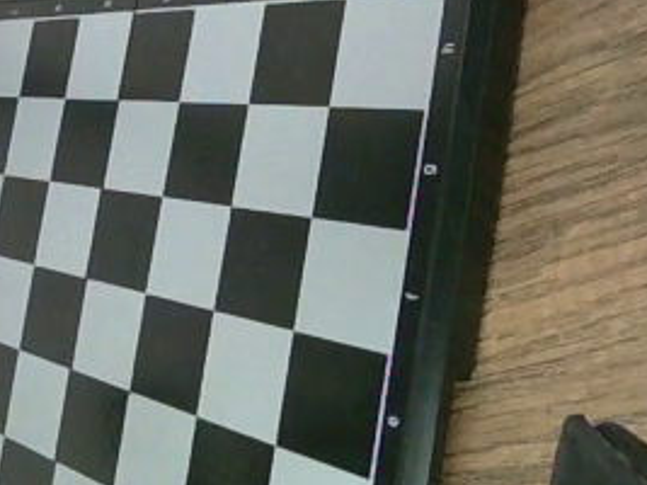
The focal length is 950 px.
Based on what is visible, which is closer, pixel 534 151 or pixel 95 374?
pixel 534 151

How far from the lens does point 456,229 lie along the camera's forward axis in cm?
23.9

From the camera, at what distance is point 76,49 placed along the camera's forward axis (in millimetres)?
344

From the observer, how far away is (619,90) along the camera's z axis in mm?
232

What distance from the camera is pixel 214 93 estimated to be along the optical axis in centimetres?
29.5

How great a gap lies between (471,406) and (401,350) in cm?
2.3

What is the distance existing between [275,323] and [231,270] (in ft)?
0.076

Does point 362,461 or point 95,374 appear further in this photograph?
point 95,374

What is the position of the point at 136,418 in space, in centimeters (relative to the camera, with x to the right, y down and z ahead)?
(-5.9, 5.5, 30.1)

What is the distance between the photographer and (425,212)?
0.244 metres

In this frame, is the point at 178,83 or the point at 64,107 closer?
the point at 178,83

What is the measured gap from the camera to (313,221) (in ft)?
0.870

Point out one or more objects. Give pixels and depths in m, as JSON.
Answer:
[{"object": "board", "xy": [182, 289], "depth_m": 0.295}]

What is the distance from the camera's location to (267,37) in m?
0.284

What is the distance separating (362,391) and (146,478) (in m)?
0.087

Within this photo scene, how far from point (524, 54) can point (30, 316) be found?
0.659ft

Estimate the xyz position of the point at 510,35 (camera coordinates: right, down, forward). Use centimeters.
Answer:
(4.8, -5.4, 24.5)

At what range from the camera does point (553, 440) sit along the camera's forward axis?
234 mm
